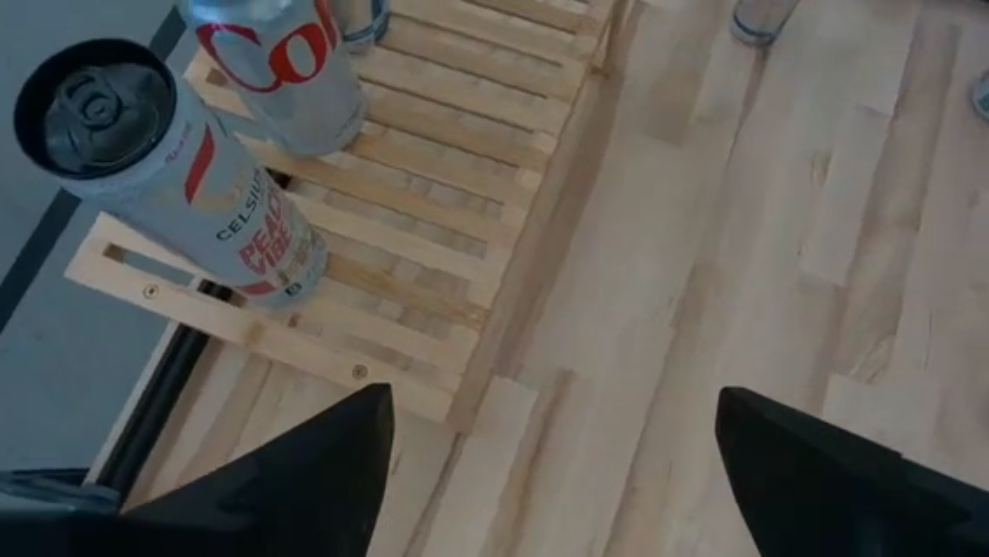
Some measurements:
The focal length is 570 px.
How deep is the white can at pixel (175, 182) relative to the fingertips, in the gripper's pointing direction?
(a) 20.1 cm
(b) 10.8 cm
(b)
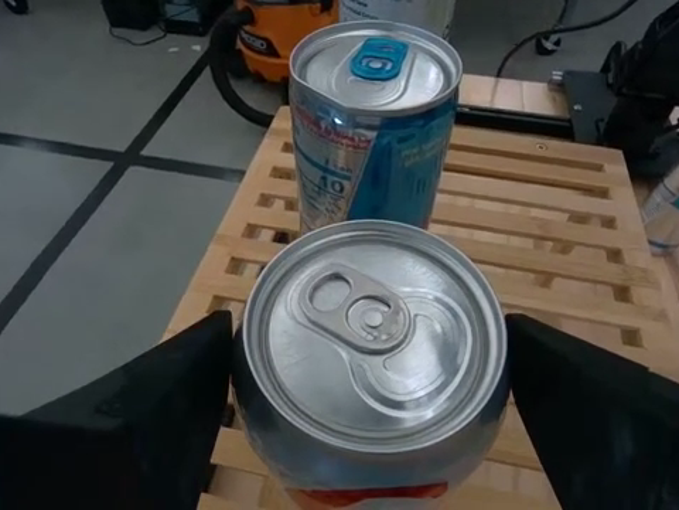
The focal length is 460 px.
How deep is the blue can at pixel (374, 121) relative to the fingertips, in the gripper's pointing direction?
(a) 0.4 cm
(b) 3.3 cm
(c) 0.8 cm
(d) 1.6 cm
(b)
